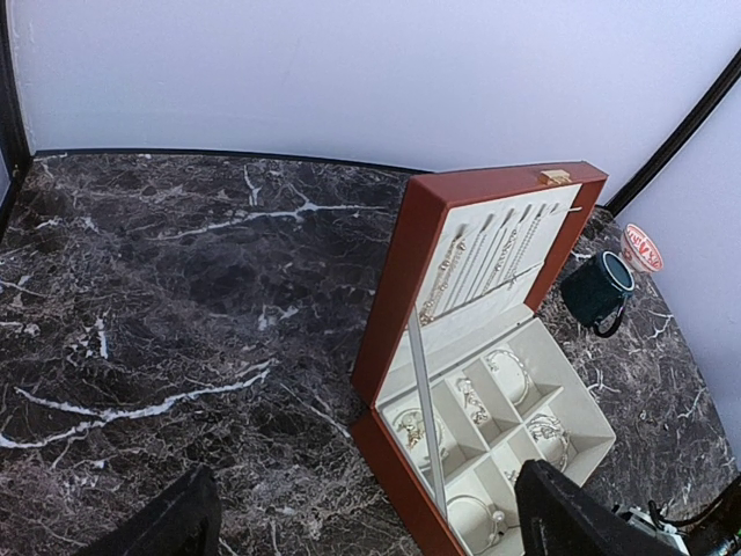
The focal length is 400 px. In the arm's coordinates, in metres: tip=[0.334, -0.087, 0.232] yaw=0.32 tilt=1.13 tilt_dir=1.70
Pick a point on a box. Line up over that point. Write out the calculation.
Box: pixel (459, 361)
Spot straight below the gripper: (262, 525)
Gap right in the image ≈ 0.147 m
Gap up in the image ≈ 0.137 m
Image right, in the arm's axes = (cos(yaw), sin(yaw)) = (cos(0.32), sin(0.32)) = (0.949, 0.315)
Image up, in the arm's axes = (-sin(yaw), cos(yaw)) = (-0.315, 0.949)
Move = gap right × image right + gap up × image up = 0.147 × (0.949, 0.315) + 0.137 × (-0.315, 0.949) = (0.096, 0.176) m
New position = tip + move = (0.334, -0.087) + (0.096, 0.176) = (0.430, 0.089) m
Length of the move = √(0.096² + 0.176²) = 0.200 m
Already lined up (within 0.02 m)? 0.200 ≥ 0.02, so no
